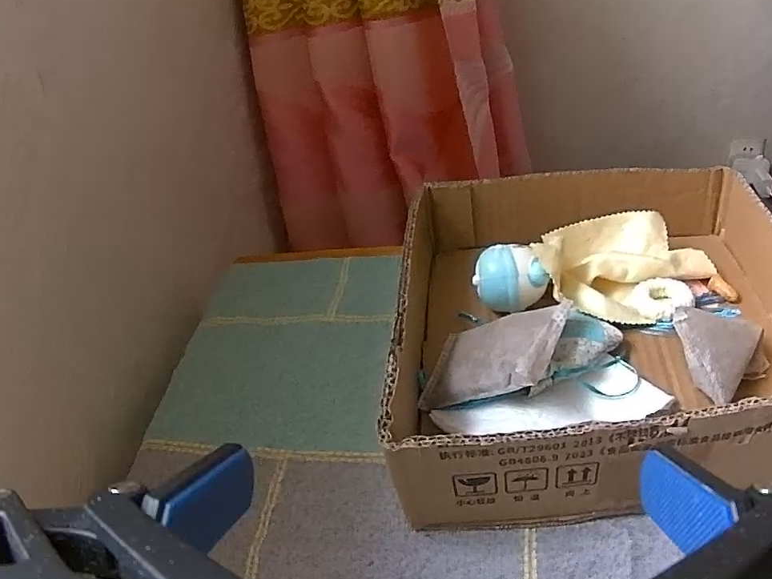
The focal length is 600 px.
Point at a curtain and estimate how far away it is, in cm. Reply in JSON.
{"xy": [367, 12], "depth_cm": 62.0}
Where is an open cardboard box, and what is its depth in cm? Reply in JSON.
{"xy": [623, 468], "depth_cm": 26.7}
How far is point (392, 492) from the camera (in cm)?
32.3
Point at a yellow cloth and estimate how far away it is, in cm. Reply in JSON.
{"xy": [615, 268], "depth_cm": 40.2}
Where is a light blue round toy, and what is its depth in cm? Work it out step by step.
Location: (507, 276)
Edge pixels: (477, 293), (540, 262)
Apparent size = √((540 − 477)² + (293 − 262)²) = 70 px
Physical size ≈ 4.6 cm
Depth = focal length × physical size ÷ apparent size = 600 × 4.6 ÷ 70 = 39.4 cm
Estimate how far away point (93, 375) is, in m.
0.35
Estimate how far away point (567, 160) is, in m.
1.16
